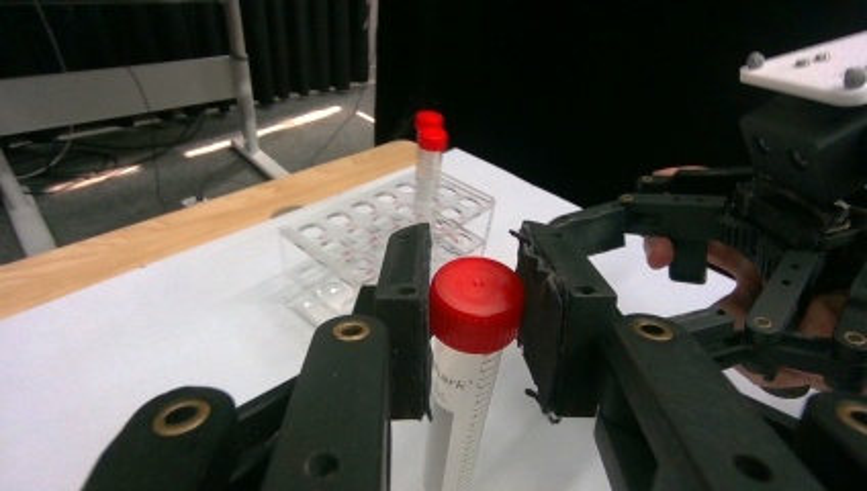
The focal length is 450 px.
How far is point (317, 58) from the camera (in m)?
2.330
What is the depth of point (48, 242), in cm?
124.7
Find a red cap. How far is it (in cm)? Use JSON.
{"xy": [477, 289], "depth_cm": 9.5}
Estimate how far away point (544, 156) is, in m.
1.192
